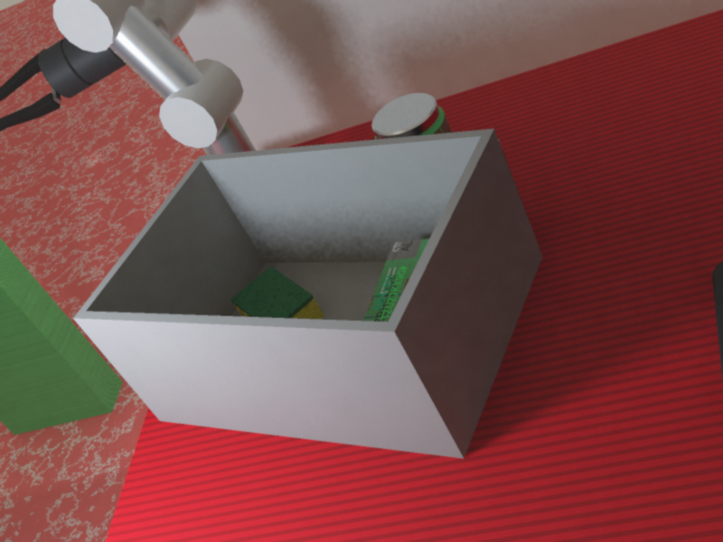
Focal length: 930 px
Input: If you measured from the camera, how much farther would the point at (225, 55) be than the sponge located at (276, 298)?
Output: 37.0 centimetres
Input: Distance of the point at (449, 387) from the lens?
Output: 80.7 centimetres
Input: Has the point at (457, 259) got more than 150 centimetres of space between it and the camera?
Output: No
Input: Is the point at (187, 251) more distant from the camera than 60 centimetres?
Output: Yes
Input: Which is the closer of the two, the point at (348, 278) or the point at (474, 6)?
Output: The point at (348, 278)
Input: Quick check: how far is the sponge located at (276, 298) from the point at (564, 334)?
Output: 33.5 centimetres
